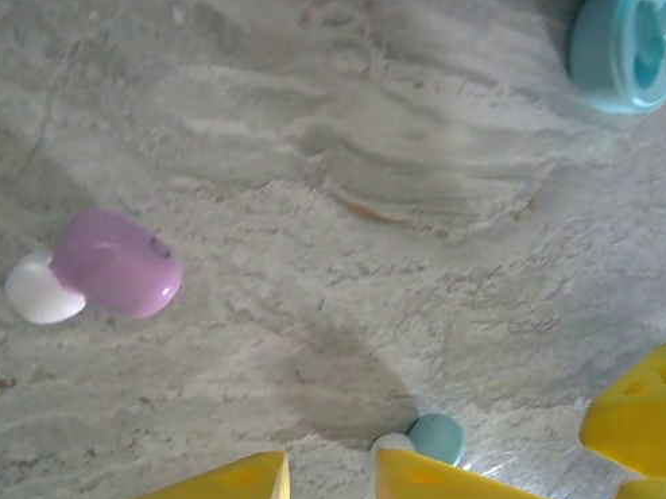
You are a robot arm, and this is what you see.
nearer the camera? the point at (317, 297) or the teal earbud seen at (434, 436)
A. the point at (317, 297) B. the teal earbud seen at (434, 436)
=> A. the point at (317, 297)
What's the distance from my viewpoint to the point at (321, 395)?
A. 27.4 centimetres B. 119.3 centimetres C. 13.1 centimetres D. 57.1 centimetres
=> C. 13.1 centimetres
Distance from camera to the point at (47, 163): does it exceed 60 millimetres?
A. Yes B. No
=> A. Yes
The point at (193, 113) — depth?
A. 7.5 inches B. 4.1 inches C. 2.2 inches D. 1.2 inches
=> B. 4.1 inches
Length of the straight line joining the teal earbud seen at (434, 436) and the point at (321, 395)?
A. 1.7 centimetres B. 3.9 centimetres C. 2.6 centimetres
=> B. 3.9 centimetres
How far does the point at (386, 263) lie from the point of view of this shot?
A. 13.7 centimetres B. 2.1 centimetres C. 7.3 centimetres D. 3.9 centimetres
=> A. 13.7 centimetres
